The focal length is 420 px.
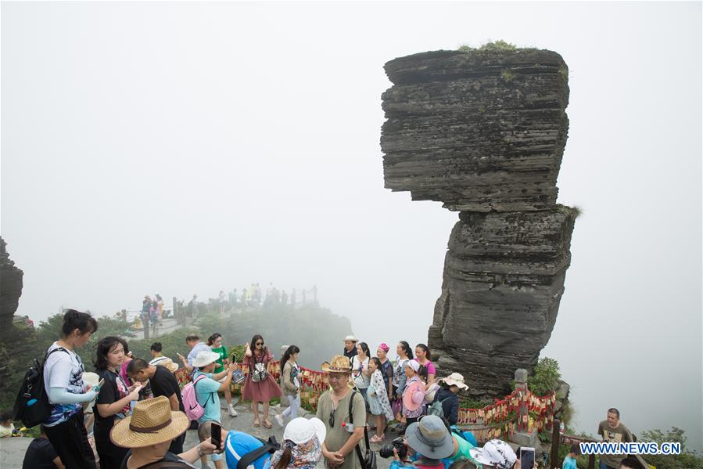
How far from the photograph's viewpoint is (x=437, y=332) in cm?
1272

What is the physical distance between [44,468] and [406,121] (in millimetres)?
10326

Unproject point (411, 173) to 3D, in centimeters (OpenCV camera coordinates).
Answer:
(171, -173, 1176)

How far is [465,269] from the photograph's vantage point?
11.7 metres

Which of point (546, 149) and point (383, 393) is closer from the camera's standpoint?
point (383, 393)

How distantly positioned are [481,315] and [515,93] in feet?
19.6

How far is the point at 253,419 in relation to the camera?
9297mm

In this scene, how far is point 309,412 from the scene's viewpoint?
33.0ft

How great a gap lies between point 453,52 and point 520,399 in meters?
8.66

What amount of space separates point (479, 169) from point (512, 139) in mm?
1093

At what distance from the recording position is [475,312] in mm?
11680

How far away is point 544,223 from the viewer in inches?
430

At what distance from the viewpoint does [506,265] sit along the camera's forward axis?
1122 cm

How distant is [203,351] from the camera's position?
5945 mm

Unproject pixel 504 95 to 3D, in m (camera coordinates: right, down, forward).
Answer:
(3.96, -3.58, 10.73)

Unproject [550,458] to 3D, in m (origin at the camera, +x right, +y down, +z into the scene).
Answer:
(3.99, 4.49, 8.34)

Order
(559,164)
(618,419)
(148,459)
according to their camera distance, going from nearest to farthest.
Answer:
(148,459) < (618,419) < (559,164)

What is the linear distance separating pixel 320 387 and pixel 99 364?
6255mm

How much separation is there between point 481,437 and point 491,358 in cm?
297

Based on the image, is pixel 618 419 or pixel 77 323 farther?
pixel 618 419

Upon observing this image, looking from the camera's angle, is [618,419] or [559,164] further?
[559,164]

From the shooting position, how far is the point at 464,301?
11.8 m

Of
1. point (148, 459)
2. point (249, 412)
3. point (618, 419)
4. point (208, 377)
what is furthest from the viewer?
point (249, 412)
